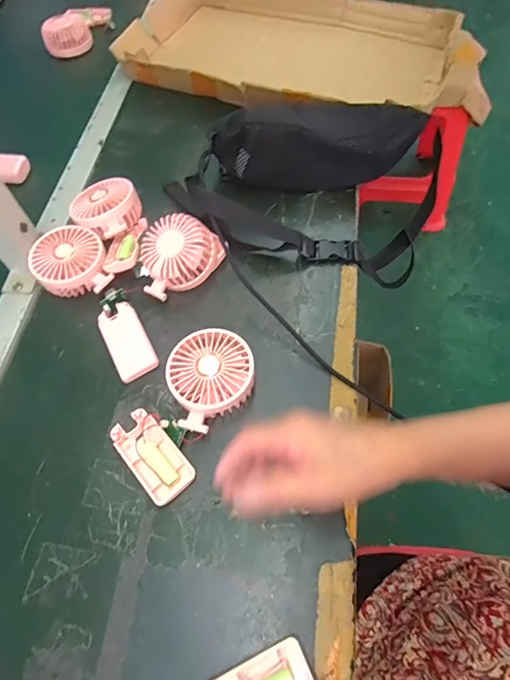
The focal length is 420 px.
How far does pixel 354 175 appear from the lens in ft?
1.899

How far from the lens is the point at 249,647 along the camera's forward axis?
341 millimetres

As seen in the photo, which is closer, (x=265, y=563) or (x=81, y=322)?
(x=265, y=563)

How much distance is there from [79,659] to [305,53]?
98.6 cm

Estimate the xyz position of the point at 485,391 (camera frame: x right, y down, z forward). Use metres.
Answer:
(0.684, 0.152, 1.255)

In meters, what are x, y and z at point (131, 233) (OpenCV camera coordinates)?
(-0.162, -0.139, 0.555)

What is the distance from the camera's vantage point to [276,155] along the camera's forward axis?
1.810 feet

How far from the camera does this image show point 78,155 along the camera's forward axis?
667 millimetres

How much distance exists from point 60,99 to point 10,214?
34.84 inches

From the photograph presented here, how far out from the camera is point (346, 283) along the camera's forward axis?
51.0 cm

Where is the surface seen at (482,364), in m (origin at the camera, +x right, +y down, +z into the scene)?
(0.694, 0.076, 1.287)

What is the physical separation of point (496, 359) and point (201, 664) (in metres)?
1.253

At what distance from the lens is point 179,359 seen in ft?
1.430

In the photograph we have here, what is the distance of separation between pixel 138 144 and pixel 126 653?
2.155 feet

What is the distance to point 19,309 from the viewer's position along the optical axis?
20.60 inches

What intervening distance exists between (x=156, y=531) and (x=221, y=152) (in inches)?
17.59

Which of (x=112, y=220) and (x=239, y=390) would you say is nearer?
(x=239, y=390)

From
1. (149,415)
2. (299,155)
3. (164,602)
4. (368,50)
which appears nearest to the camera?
(164,602)

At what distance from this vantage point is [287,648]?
0.331 metres

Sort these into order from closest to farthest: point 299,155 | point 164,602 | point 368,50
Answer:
1. point 164,602
2. point 299,155
3. point 368,50

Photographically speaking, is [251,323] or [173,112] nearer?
[251,323]

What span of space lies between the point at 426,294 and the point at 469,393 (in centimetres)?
34.2

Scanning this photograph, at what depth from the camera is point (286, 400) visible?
445 millimetres
